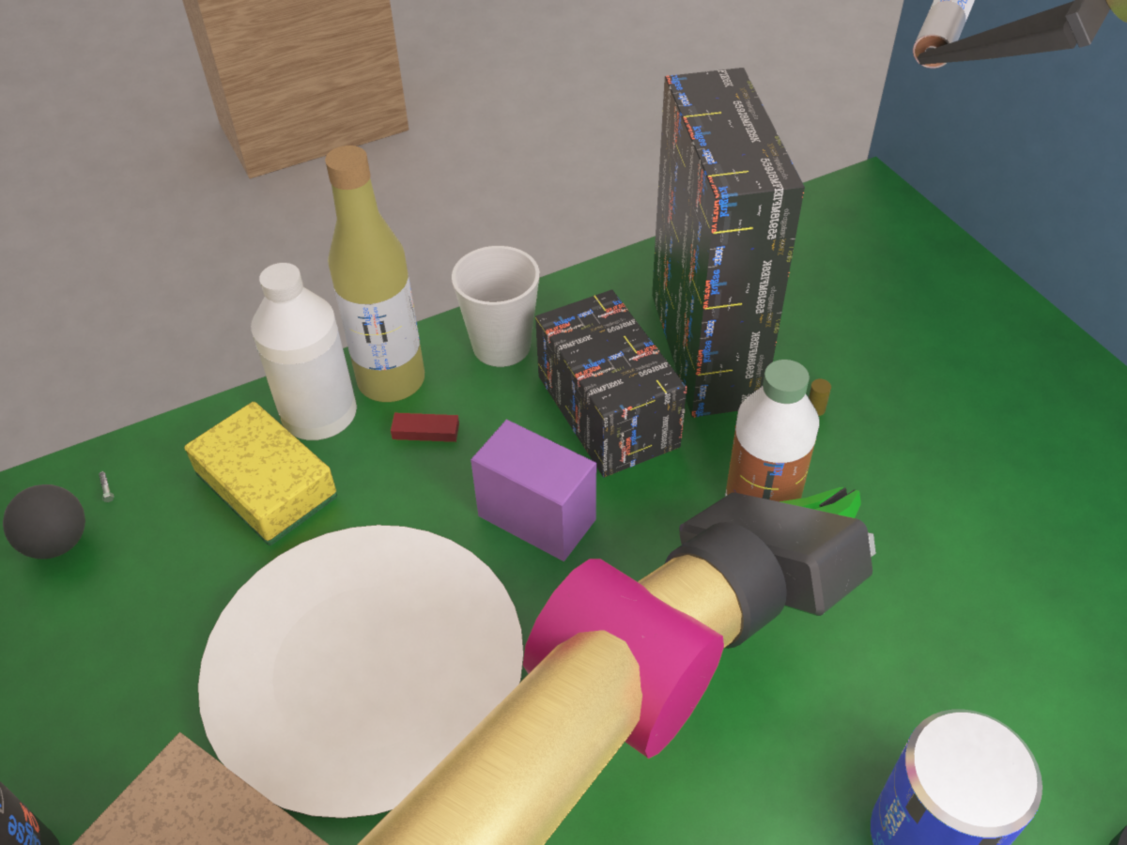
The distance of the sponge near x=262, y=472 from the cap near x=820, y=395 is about 0.454 m.
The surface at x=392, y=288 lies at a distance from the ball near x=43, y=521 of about 0.310 m.
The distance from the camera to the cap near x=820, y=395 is 0.901 m.
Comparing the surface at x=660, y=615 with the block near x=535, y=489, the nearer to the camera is the surface at x=660, y=615.
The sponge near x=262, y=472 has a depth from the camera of 0.845 m.
